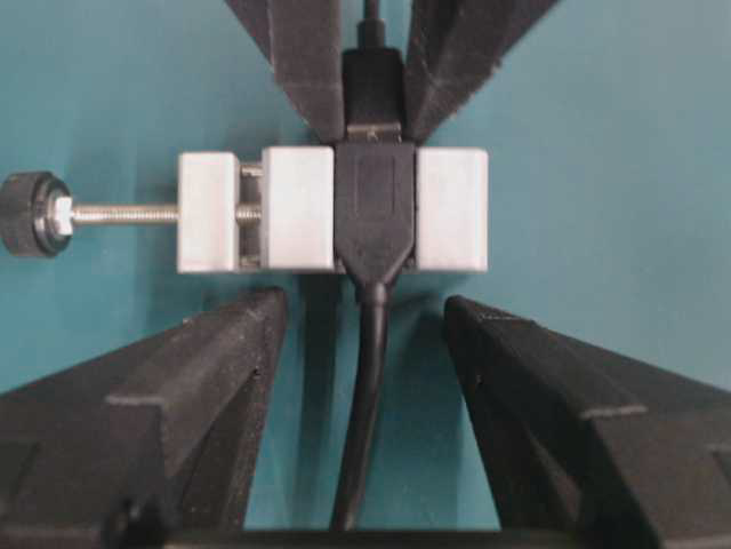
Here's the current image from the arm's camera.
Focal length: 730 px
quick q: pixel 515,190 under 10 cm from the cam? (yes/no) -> no
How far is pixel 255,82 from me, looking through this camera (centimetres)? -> approximately 17.1 cm
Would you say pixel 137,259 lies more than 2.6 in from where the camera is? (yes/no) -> yes
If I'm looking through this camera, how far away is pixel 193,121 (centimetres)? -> approximately 16.9 cm
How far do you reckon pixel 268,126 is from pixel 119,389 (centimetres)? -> approximately 9.5 cm
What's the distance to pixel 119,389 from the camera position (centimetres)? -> approximately 8.8 cm
